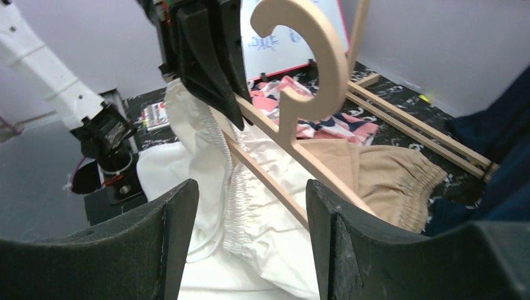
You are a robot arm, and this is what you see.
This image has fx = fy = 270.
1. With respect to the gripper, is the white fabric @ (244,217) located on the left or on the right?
left
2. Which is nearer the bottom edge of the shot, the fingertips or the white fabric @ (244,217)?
the white fabric @ (244,217)
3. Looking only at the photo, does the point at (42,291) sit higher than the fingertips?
no
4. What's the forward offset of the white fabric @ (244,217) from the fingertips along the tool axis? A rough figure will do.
4 in
